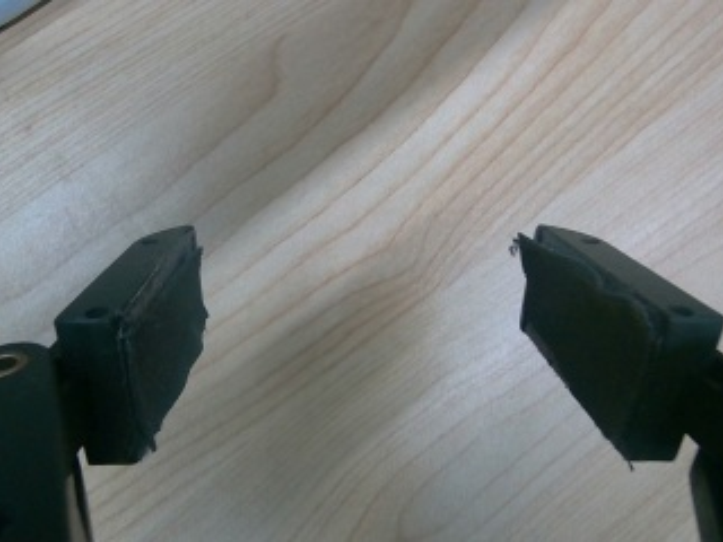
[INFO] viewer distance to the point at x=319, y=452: 12.9 centimeters
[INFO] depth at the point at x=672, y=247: 14.9 centimeters
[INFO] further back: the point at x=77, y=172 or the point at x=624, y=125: the point at x=624, y=125
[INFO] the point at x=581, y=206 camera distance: 14.6 centimeters
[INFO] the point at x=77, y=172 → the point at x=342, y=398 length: 9.4 centimeters
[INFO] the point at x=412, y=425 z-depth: 13.3 centimeters
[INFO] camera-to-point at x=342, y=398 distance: 13.1 centimeters
